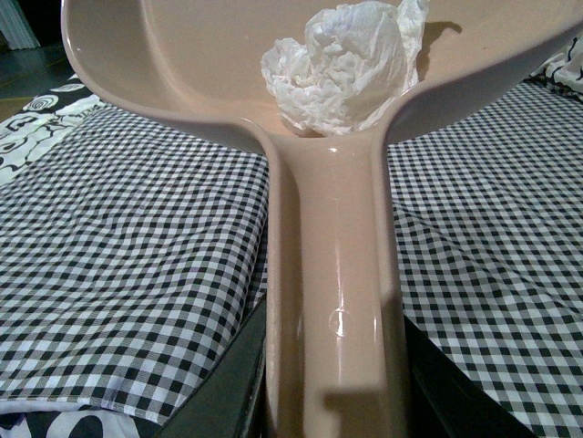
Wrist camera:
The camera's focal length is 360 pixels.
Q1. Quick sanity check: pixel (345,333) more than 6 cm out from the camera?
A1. Yes.

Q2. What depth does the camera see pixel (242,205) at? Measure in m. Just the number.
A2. 0.57

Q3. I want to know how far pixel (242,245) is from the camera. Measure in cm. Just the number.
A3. 50

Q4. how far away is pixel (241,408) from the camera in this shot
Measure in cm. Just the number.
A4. 6

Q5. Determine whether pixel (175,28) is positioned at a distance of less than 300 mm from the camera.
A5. Yes.

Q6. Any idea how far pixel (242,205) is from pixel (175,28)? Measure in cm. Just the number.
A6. 38

